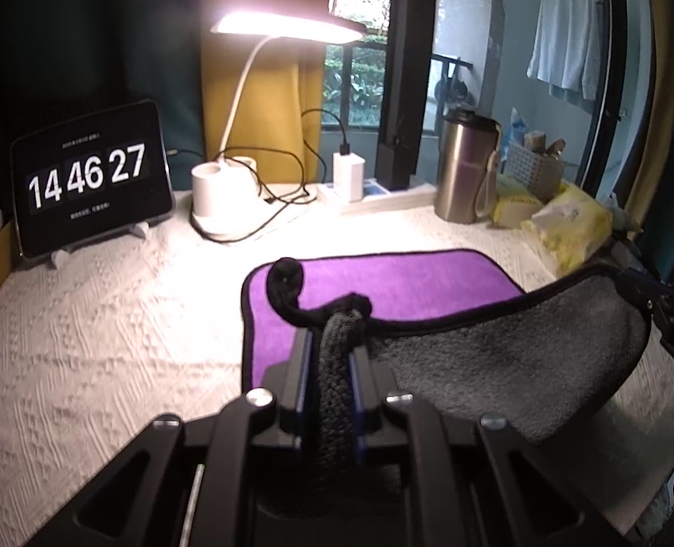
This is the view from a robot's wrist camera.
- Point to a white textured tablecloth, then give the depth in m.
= x=94, y=330, 0.221 m
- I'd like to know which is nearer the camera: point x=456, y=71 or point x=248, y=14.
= point x=248, y=14
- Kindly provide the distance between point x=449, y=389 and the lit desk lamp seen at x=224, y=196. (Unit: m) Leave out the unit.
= 0.352
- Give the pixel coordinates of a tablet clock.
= x=88, y=180
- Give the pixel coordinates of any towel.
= x=393, y=280
